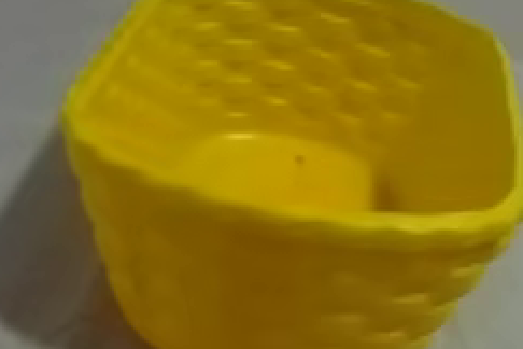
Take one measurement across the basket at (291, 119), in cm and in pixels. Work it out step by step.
Real size ≈ 17.6 cm
Opposite edges: (68, 105), (501, 249)
Apparent size = √((501 - 68)² + (249 - 105)²) = 456 px
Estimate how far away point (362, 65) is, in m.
0.489
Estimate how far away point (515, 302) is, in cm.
45.4
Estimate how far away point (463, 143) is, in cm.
42.2
